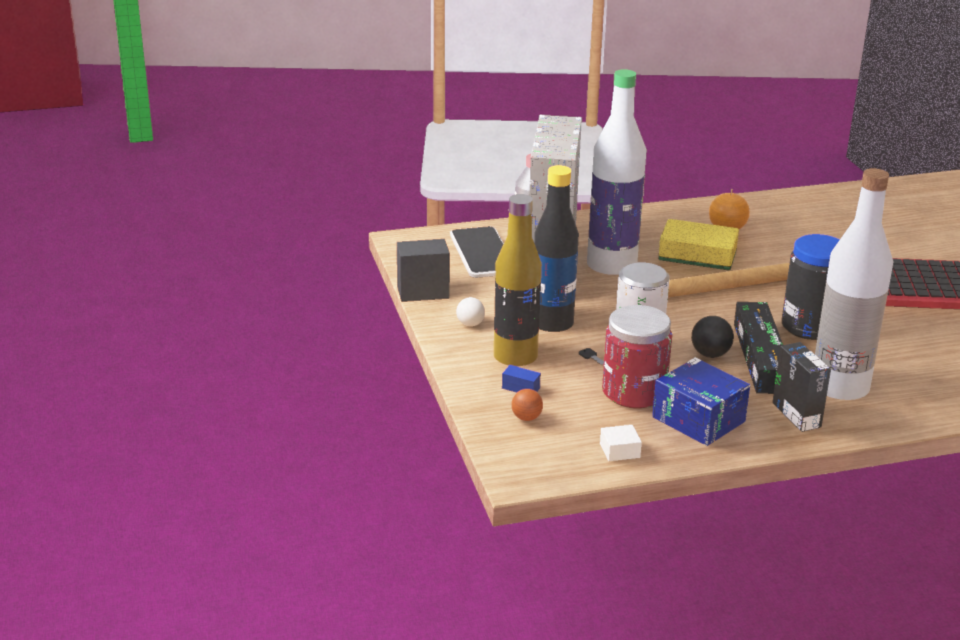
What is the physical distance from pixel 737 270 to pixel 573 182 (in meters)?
0.305

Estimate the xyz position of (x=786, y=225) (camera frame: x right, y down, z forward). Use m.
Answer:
(0.489, -0.151, 2.267)

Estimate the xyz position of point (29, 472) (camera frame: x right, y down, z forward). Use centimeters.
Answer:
(-95.9, 32.5, 302.6)

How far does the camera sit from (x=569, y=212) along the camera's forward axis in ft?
6.227

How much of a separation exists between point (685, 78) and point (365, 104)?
117.4 centimetres

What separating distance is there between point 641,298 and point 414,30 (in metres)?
3.427

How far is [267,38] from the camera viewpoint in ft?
16.768

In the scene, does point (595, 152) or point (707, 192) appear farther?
point (707, 192)

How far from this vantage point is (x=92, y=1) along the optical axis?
16.566 feet

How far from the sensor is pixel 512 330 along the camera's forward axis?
1861mm

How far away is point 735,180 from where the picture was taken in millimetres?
4378

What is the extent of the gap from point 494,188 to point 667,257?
1109 millimetres

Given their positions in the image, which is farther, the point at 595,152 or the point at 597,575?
the point at 597,575

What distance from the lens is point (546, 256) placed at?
1911 mm

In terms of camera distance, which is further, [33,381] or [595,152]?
[33,381]

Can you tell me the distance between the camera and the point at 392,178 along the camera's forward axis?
14.272 ft

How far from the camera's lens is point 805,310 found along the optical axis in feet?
6.347
